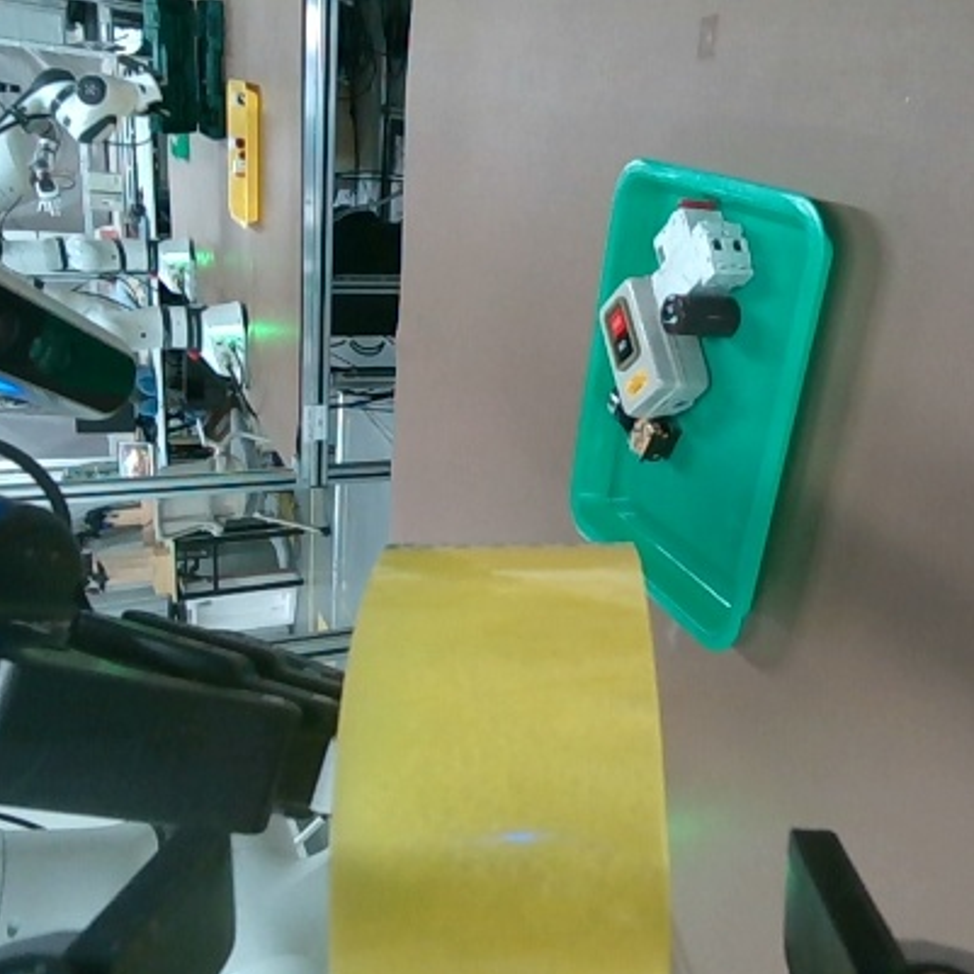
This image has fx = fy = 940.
Robot, is the tape at (504, 929) under 2 inches from your finger tips? Return a boolean.
true
